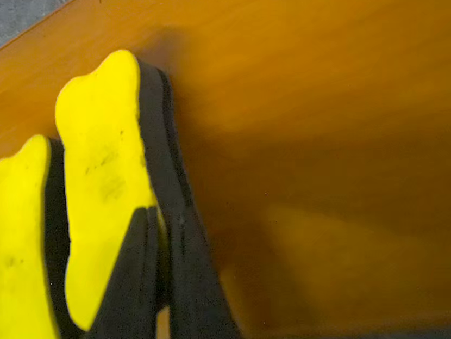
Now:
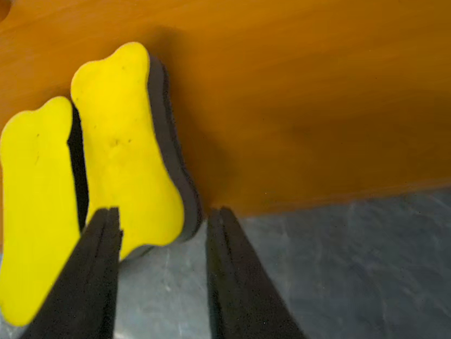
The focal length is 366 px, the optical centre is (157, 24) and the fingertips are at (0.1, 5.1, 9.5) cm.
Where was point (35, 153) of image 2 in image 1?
out of view
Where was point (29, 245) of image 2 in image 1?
out of view
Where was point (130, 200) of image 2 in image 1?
out of view
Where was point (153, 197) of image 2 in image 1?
[35, 337]
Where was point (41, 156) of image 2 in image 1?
out of view
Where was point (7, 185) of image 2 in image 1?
out of view
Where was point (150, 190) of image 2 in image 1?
[33, 328]
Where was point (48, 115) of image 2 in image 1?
out of view
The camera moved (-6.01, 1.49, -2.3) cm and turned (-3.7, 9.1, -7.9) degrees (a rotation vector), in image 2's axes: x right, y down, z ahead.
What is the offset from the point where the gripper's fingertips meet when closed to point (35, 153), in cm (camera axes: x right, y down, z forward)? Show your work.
Match in image 1: out of view, so can't triangulate
Depth by eye: about 15.0 cm
Right of the camera: about -5.0 cm
Down from the camera: about 5.0 cm
From the fingertips = (right, down, depth) - fingertips = (-5.0, 5.0, 15.0) - (0.1, 5.1, 9.5) = (-5.1, -0.1, 5.5) cm
Between the fingers? no
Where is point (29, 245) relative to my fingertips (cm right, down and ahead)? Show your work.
Match in image 1: out of view, so can't triangulate
Depth by eye: about 13.4 cm
Right of the camera: about -4.7 cm
Down from the camera: about 7.6 cm
From the fingertips = (right, down, depth) - fingertips = (-4.7, 7.6, 13.4) - (0.1, 5.1, 9.5) = (-4.8, 2.5, 3.9) cm
Between the fingers? no
